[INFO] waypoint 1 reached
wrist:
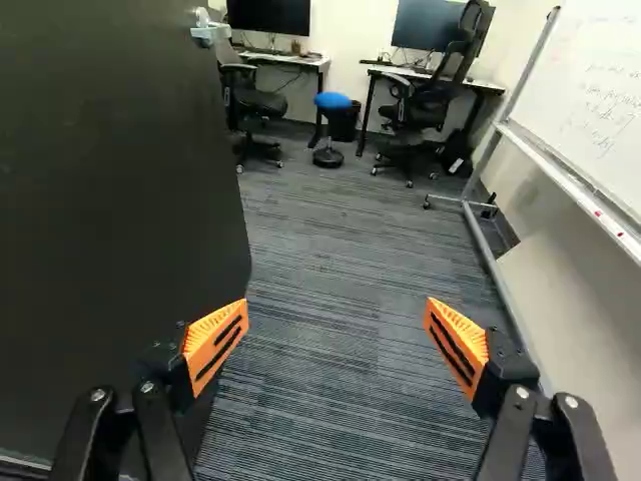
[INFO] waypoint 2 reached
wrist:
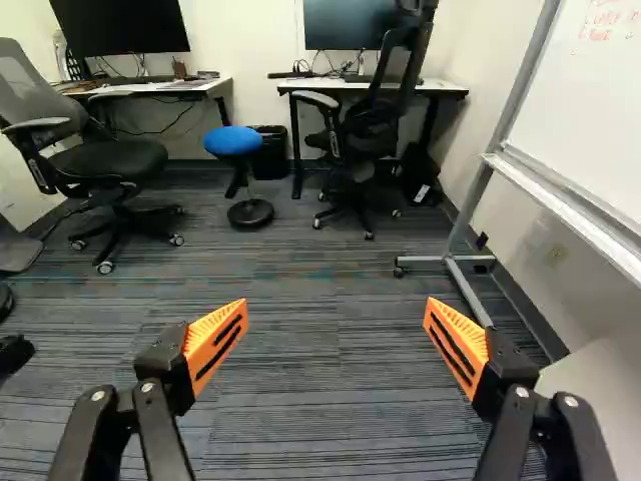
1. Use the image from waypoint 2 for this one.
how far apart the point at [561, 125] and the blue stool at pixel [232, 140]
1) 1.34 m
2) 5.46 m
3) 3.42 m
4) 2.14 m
1) 1.34 m
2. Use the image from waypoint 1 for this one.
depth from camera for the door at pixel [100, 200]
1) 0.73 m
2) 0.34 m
2) 0.34 m
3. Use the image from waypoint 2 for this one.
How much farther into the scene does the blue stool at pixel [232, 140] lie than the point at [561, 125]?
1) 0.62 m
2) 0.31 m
1) 0.62 m
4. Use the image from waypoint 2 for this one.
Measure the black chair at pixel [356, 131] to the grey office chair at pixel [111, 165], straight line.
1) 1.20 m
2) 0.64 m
1) 1.20 m
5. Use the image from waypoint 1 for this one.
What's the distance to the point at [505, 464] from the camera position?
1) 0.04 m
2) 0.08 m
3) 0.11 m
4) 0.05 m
2) 0.08 m
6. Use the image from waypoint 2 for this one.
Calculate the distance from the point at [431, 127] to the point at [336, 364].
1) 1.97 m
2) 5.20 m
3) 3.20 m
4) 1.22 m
1) 1.97 m
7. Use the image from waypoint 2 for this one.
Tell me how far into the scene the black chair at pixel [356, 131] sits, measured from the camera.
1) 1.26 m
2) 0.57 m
1) 1.26 m
